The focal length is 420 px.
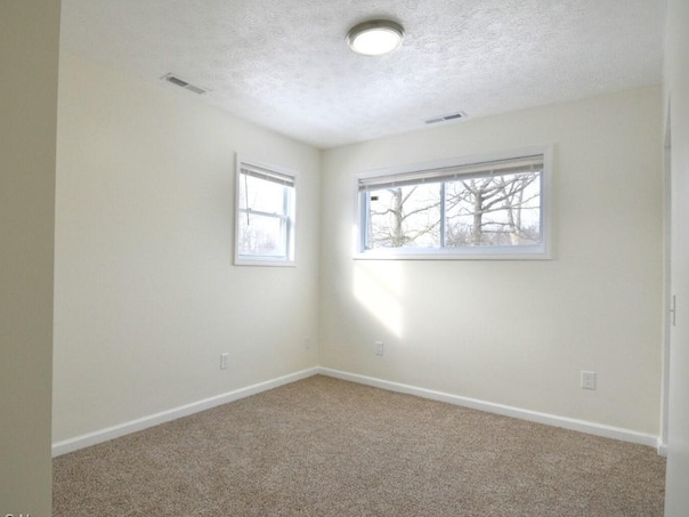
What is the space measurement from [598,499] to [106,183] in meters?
3.37

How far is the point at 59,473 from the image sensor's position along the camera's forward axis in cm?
224

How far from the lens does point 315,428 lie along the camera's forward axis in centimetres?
295

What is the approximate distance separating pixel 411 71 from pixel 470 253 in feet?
5.20

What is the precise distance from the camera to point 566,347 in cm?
309

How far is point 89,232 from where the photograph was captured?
2.65 m

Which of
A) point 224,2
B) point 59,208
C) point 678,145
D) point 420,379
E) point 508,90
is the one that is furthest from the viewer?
point 420,379

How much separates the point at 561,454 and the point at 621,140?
215cm

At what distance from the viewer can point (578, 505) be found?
201 cm

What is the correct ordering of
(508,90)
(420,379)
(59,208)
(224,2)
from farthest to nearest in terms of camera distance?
(420,379)
(508,90)
(59,208)
(224,2)

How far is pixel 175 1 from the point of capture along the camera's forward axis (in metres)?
2.05

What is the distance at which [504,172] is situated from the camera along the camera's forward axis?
11.3 feet

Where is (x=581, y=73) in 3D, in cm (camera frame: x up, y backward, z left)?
(119, -270, -153)

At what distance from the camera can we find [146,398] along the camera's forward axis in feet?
9.74

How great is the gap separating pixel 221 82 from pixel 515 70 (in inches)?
77.6

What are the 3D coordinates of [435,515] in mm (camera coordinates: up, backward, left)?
(-1186, -1907, -420)

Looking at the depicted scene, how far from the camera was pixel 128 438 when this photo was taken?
2.73m

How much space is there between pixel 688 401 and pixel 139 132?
10.7ft

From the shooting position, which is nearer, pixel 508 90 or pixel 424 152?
pixel 508 90

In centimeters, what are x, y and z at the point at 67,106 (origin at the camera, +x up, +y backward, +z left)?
(93, -255, 169)

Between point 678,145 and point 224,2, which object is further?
point 224,2

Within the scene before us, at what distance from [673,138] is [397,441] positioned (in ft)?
7.28
